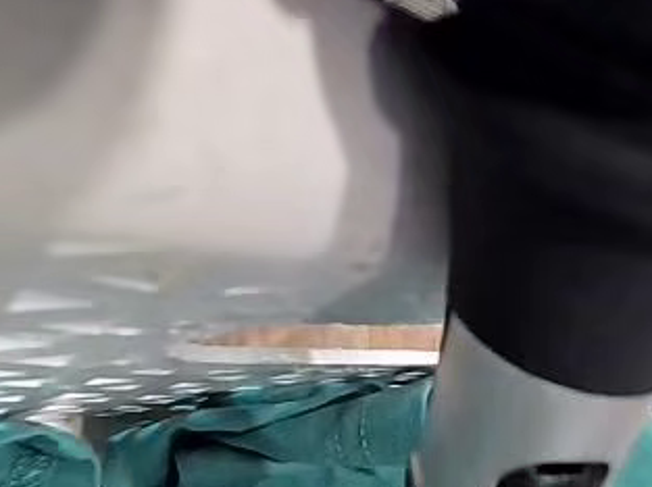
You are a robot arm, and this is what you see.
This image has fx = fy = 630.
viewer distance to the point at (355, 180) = 2.5 in
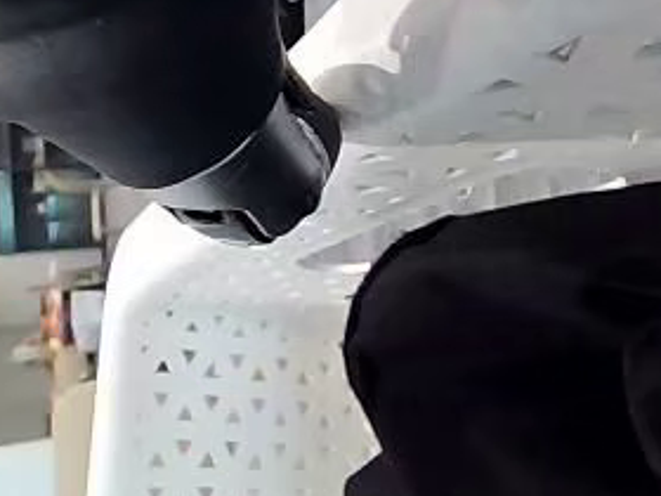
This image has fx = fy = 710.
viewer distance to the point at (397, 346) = 6.0 in
